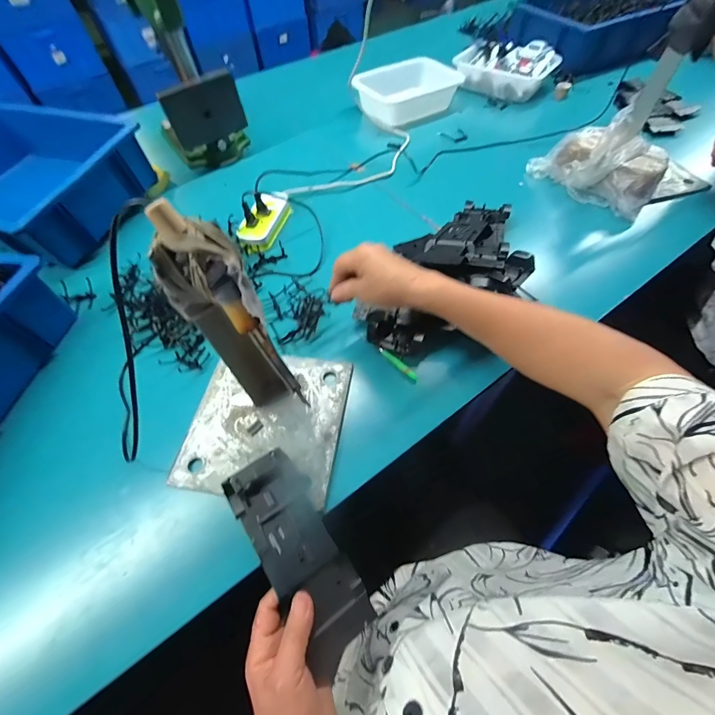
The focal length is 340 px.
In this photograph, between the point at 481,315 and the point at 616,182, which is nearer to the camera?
the point at 481,315

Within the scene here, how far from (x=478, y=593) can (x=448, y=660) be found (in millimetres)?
99

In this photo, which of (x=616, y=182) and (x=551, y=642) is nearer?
(x=551, y=642)

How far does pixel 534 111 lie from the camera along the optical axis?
902 mm

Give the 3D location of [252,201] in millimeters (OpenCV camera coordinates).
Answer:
(-189, -282, 612)

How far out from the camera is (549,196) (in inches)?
28.96

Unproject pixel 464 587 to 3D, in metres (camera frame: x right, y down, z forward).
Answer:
(0.101, 0.218, 0.322)

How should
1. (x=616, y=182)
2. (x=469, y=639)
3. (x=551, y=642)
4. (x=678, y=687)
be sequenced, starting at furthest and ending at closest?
(x=616, y=182), (x=469, y=639), (x=551, y=642), (x=678, y=687)

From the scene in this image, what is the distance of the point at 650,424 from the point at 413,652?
0.237 m

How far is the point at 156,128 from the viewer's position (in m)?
0.907

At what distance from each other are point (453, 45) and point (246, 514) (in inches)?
63.41

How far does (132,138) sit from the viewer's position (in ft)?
2.193

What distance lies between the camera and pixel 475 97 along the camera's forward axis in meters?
0.932

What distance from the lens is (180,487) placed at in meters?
0.407

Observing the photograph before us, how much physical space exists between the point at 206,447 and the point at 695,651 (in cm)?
44.2

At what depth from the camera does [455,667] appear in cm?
22.3

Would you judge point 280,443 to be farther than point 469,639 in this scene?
Yes

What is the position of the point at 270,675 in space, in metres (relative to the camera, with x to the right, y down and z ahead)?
(-0.072, 0.265, 0.283)

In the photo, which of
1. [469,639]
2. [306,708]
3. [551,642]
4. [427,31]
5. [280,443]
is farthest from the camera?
[427,31]

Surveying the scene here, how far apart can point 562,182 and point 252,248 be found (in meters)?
0.617

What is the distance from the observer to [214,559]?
1.295 ft

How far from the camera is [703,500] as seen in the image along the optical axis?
0.679 feet

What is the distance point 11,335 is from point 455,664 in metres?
0.647
